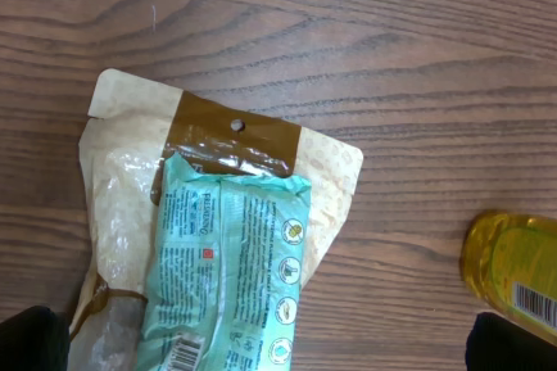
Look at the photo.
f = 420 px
On which side of the bottle do the gripper's jaws appear in the photo, left or right? Answer: left
Which horizontal direction does the teal pouch take toward the bottle in this image, right or left? Answer: right
In the wrist camera image, which vertical direction is the teal pouch from the bottle? Reply with down or up. Answer: down
Does forward motion of 20cm put the gripper's fingertips on the near side of the point level with the bottle? Answer: no
Would moving the gripper ahead by 10cm carry its fingertips past the teal pouch? Answer: yes
